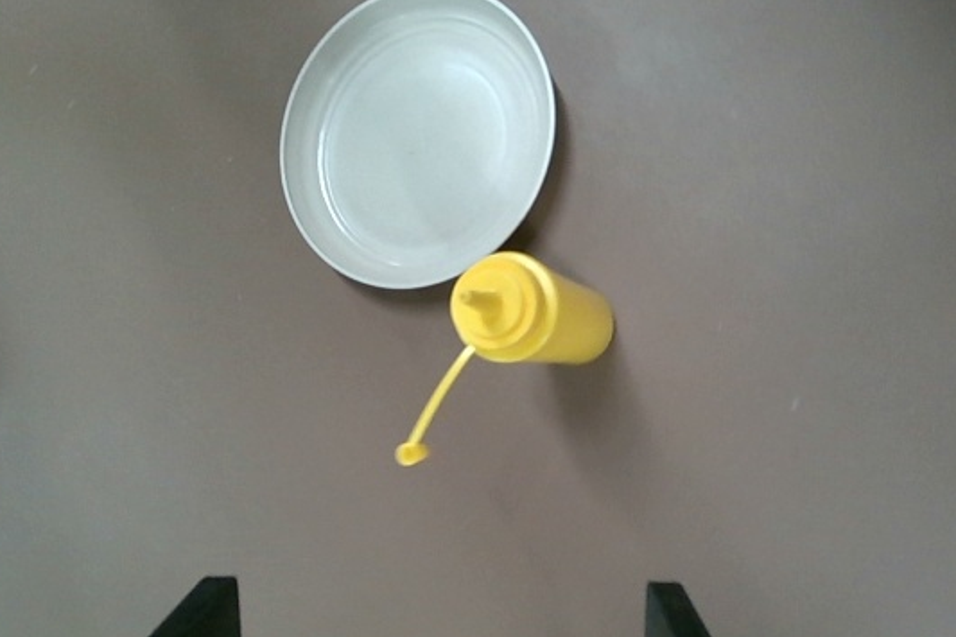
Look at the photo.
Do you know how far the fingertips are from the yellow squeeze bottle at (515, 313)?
14.1 cm

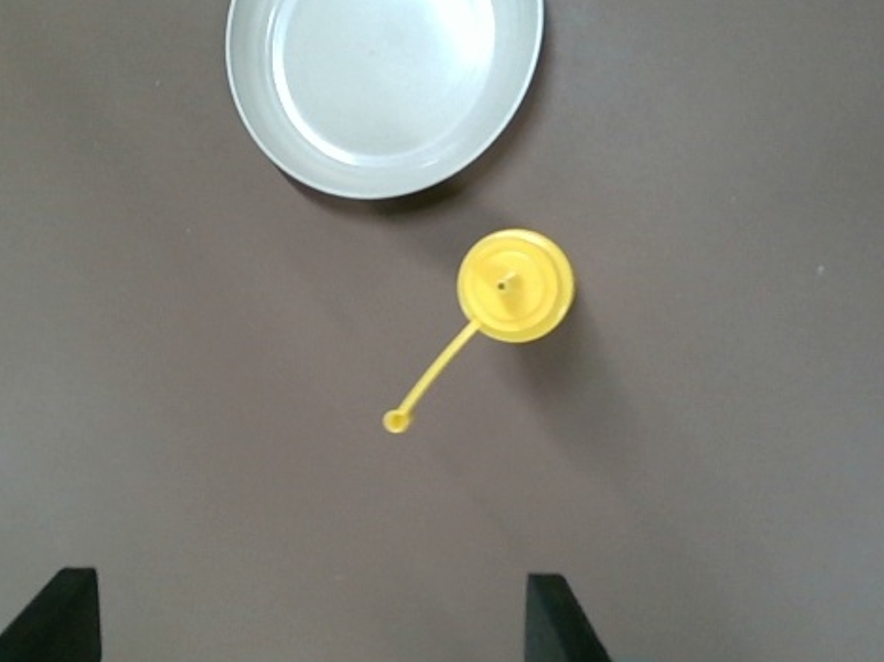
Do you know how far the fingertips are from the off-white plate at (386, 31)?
37.8 cm

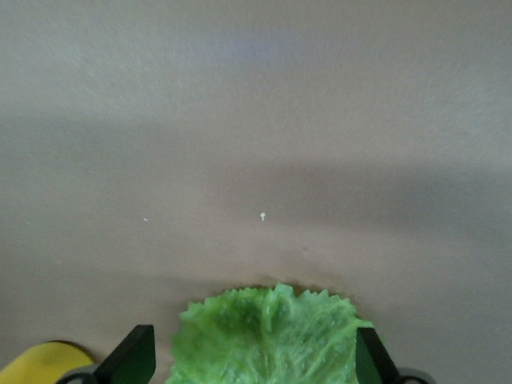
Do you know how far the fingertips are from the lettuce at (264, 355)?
1.7 cm

